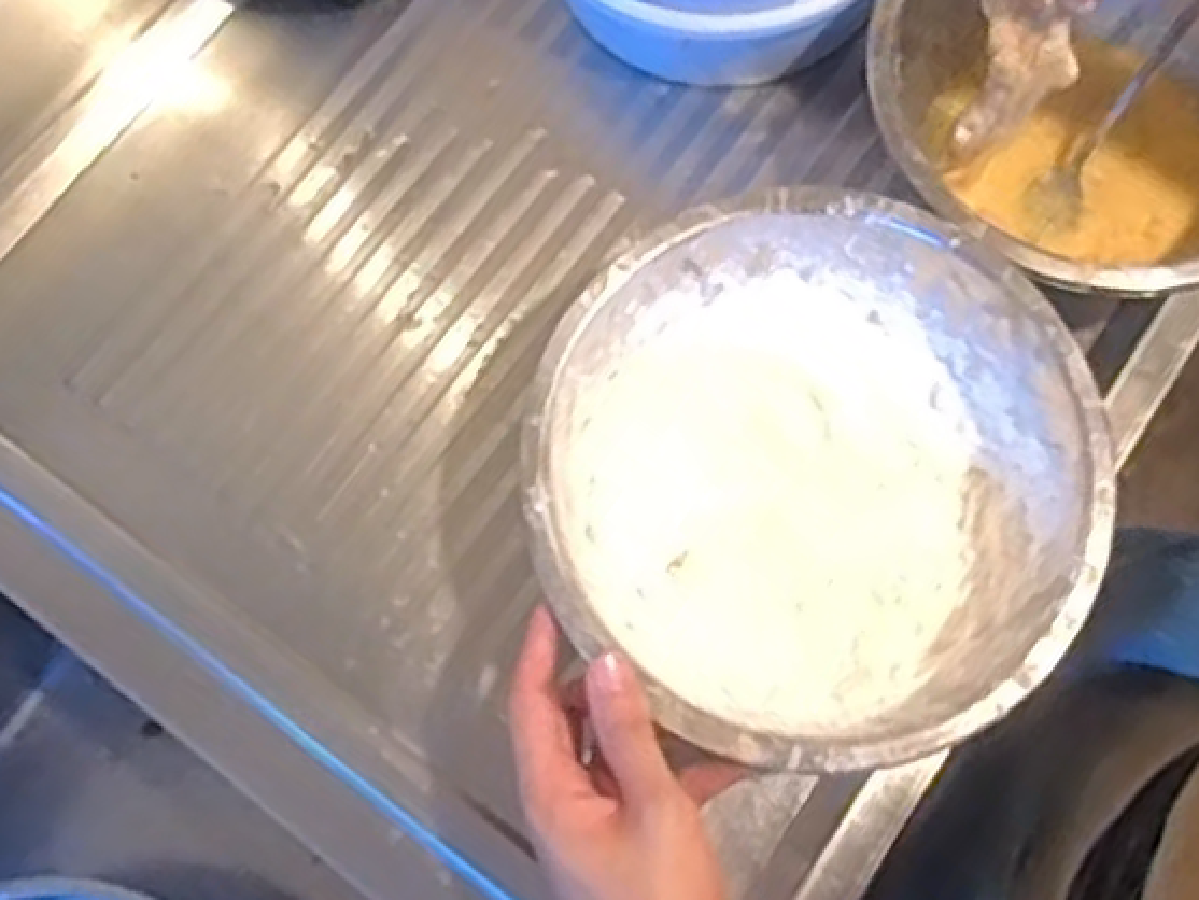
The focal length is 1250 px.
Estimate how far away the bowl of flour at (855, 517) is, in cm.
54.4
